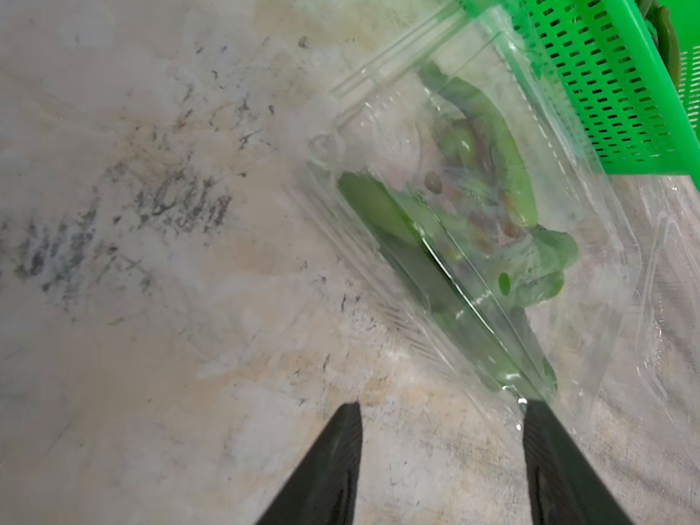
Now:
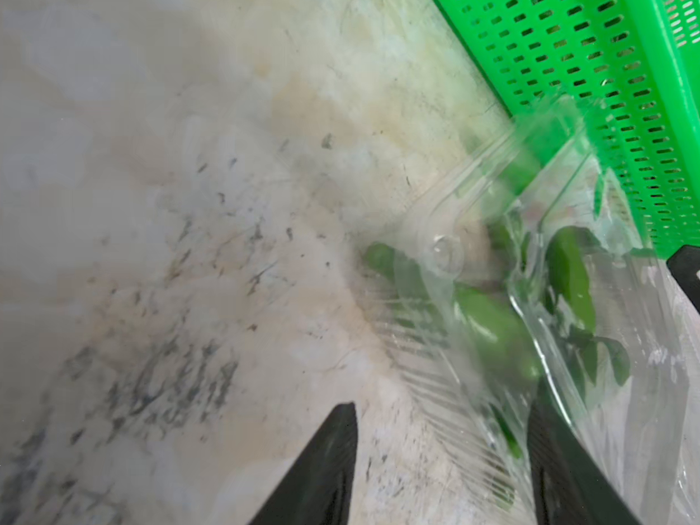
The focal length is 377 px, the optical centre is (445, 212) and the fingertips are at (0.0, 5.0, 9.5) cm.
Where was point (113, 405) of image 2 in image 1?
[140, 205]
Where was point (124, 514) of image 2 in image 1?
[151, 279]
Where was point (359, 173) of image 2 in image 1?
[332, 70]
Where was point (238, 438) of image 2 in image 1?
[233, 251]
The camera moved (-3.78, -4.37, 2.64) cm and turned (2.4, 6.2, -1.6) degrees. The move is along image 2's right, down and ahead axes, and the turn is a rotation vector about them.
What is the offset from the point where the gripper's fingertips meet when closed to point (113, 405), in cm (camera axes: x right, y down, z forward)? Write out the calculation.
Match in image 1: (140, 205)
Lens distortion: small
Corrected for the turn = (140, 205) rotated by (-2.4, -6.2, 1.6) degrees = (66, 211)
Parallax in y = 211 - 405 = -194 px
Pixels from centre = 211 - 212 = -1 px
Depth = (focal length * move down - pixels from centre * move ahead) / parallax = (377 * (-4.37) - (-1) * 2.64) / (-194) = (-1647.49 - (-2.64)) / (-194) = -1644.85 / (-194) = 8.5 cm
Right of the camera: about -7.5 cm
Down from the camera: about 4.1 cm
From the fingertips = (right, down, depth) - fingertips = (-7.5, 4.1, 8.5) - (0.0, 5.0, 9.5) = (-7.5, -0.9, -1.0) cm
Is that point where the fingertips would close? no
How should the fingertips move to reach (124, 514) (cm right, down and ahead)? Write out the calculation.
Match in image 1: (151, 279)
Lens distortion: small
Corrected for the turn = (151, 279) rotated by (-2.4, -6.2, 1.6) degrees = (74, 293)
Parallax in y = 293 - 514 = -221 px
Pixels from centre = 293 - 212 = 81 px
Depth = (focal length * move down - pixels from centre * move ahead) / parallax = (377 * (-4.37) - 81 * 2.64) / (-221) = (-1647.49 - 213.84) / (-221) = -1861.33 / (-221) = 8.4 cm
Right of the camera: about -7.2 cm
Down from the camera: about 6.3 cm
From the fingertips = (right, down, depth) - fingertips = (-7.2, 6.3, 8.4) - (0.0, 5.0, 9.5) = (-7.2, 1.3, -1.1) cm
Is that point where the fingertips would close? no
